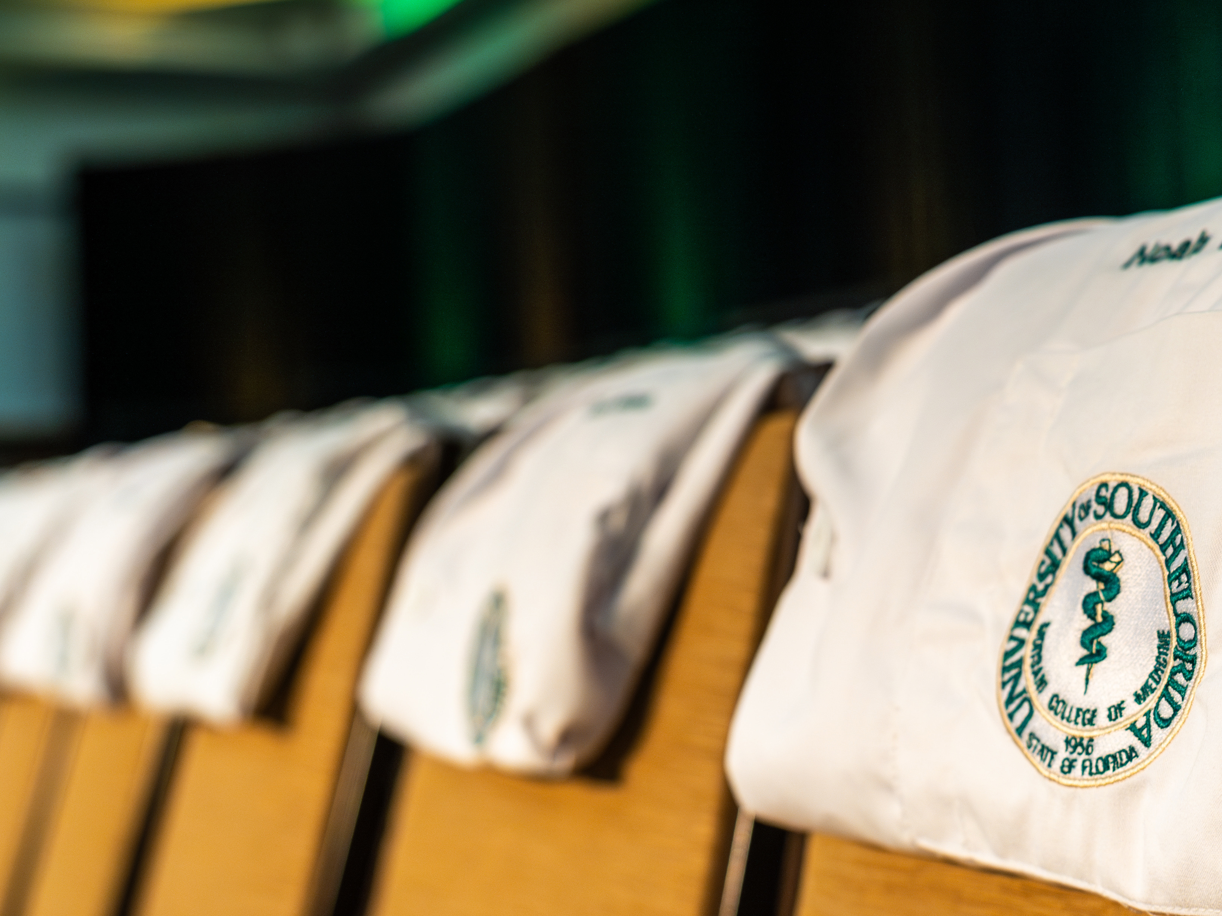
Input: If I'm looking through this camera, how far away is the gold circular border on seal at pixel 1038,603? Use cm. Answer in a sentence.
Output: Its depth is about 70.3 cm.
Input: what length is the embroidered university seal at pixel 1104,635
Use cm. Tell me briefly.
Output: Roughly 8.6 cm.
